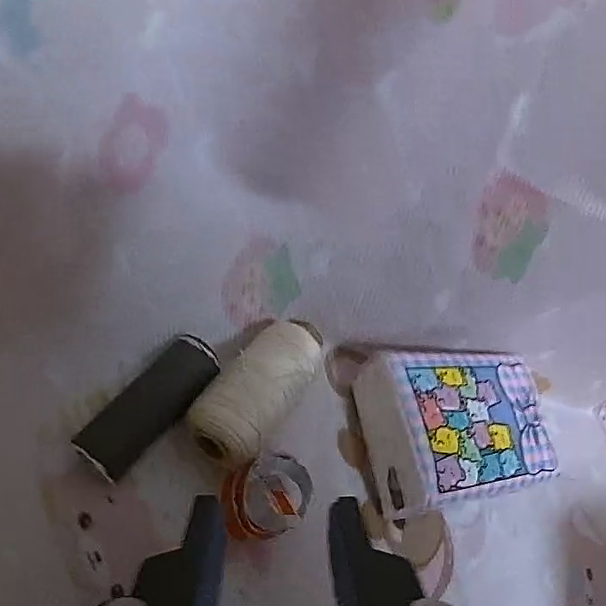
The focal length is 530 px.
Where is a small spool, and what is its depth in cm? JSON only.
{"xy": [259, 389], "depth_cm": 15.2}
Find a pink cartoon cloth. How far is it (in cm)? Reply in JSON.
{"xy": [454, 77], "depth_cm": 11.2}
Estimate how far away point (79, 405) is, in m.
0.15
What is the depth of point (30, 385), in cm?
14.1
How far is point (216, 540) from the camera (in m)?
0.10
